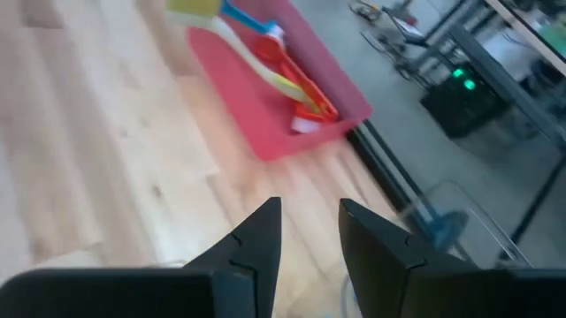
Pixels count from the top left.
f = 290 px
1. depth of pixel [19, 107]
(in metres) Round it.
0.28
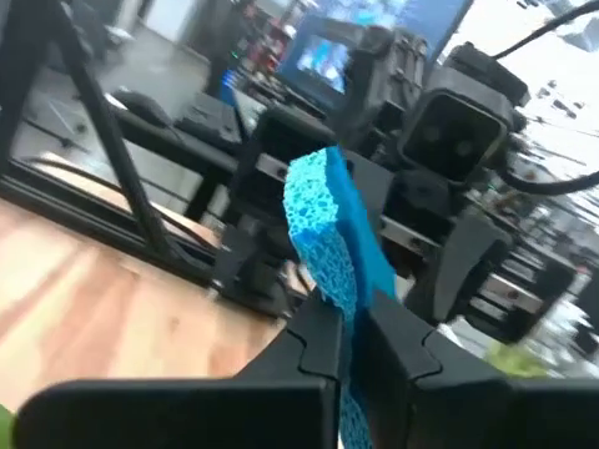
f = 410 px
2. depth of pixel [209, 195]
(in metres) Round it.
0.95
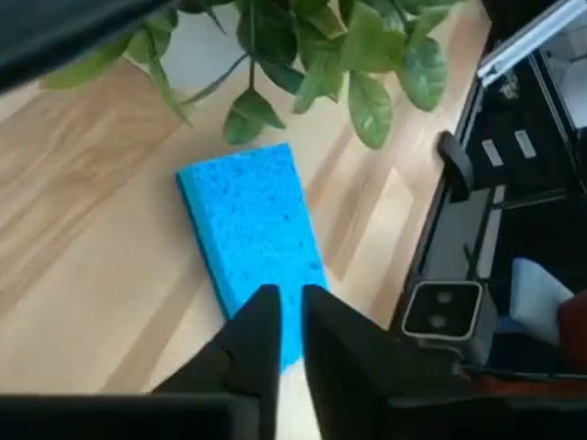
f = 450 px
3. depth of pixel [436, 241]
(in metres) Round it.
0.36
